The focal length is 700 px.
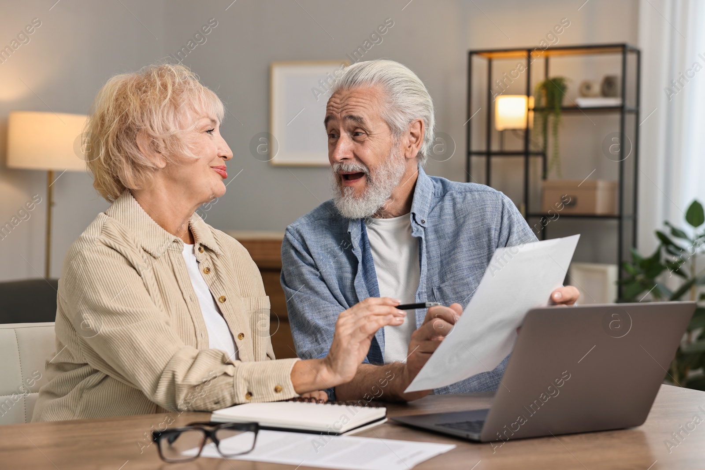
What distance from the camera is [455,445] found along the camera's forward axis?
3.14ft

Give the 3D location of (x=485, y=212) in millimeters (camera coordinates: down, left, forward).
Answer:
(-57, -337, 1759)

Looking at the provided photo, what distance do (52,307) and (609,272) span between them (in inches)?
117

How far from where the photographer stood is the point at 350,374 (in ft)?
3.84

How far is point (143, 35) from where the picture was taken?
5059mm

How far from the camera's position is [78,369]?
4.51ft

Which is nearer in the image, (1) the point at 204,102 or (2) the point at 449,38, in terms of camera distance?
(1) the point at 204,102

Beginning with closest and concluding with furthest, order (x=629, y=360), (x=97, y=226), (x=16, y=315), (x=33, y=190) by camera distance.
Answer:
1. (x=629, y=360)
2. (x=97, y=226)
3. (x=16, y=315)
4. (x=33, y=190)

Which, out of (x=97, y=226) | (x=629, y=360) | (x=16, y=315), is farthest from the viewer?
(x=16, y=315)

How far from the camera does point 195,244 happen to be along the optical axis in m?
1.57

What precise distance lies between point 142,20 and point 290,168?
1511 millimetres

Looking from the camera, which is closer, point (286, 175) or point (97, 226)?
point (97, 226)

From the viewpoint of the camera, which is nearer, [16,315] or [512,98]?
[16,315]

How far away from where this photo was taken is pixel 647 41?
4.15m

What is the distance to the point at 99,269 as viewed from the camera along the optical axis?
4.19ft

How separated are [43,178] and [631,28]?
144 inches

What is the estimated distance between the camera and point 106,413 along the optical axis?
1.33 meters

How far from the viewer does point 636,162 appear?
417 centimetres

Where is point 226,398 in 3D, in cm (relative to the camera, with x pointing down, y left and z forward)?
(27, 21, 116)

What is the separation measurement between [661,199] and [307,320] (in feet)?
10.4

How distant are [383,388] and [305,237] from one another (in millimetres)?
548

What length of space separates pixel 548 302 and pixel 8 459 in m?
0.83

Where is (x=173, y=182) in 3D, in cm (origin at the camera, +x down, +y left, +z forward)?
(-12, 40, 155)
